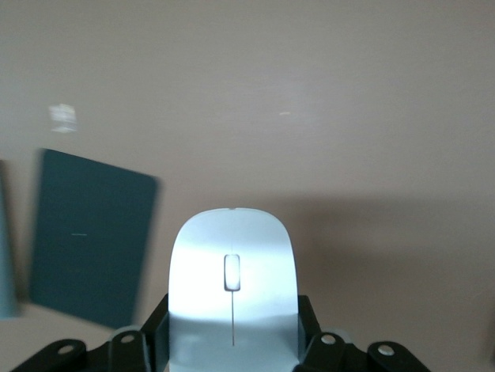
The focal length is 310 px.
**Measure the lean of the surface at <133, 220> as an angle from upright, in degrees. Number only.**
89

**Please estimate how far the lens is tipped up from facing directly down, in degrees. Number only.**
13

